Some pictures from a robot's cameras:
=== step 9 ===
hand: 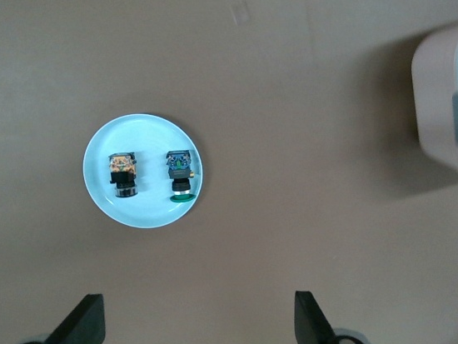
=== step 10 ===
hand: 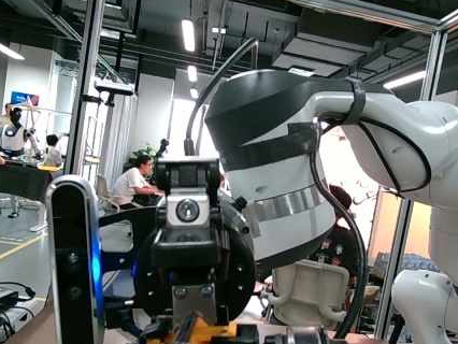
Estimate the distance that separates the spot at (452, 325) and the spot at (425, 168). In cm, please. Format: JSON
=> {"answer_cm": 40.8}
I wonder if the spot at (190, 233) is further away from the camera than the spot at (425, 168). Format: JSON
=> {"answer": false}
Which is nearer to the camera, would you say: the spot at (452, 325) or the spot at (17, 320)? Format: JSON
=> {"answer": "spot at (452, 325)"}
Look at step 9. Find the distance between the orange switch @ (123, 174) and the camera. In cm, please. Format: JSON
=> {"answer_cm": 48.7}
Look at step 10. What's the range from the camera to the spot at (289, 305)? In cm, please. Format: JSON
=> {"answer_cm": 237.9}
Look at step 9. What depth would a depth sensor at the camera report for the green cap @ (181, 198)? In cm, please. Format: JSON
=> {"answer_cm": 50.7}
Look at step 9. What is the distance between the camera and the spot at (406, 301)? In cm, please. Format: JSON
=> {"answer_cm": 60.8}
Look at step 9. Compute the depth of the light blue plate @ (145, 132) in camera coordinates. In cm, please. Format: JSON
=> {"answer_cm": 49.9}
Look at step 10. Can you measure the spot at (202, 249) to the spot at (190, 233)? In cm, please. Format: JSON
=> {"answer_cm": 1.0}
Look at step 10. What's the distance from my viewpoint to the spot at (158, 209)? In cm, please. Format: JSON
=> {"answer_cm": 20.5}
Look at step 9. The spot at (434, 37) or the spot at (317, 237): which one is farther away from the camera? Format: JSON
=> {"answer": "spot at (317, 237)"}
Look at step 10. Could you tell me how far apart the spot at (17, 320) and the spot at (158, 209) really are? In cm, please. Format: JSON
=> {"answer_cm": 122.9}
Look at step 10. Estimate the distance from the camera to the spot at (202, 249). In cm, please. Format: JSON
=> {"answer_cm": 18.3}
